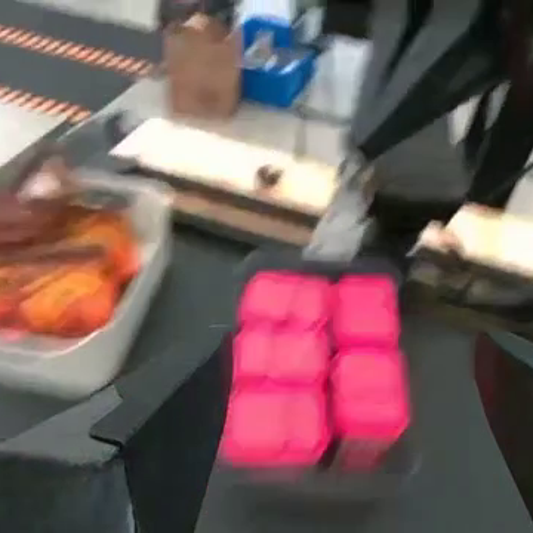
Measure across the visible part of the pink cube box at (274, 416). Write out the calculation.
True size: about 5.3 cm
Endpoints: (274, 387), (274, 467)
Size in pixels = 467 - 387 = 80 px
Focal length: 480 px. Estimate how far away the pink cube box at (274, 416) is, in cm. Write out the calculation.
Depth = focal length * true size / size in pixels = 480 * 5.3 / 80 = 31.8 cm
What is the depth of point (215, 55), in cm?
208.4
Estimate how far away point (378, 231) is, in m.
0.457
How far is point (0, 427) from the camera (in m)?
0.386
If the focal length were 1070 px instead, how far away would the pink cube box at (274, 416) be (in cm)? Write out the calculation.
Depth = focal length * true size / size in pixels = 1070 * 5.3 / 80 = 70.9 cm
